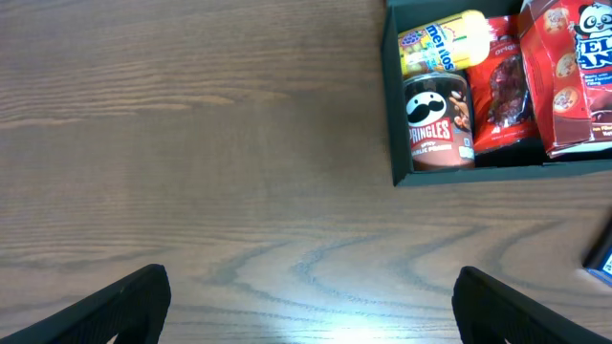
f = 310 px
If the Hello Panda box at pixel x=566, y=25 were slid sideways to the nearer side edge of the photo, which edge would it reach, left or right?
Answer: Right
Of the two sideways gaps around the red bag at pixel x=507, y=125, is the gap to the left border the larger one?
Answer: Yes
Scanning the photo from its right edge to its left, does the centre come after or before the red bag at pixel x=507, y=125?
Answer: After
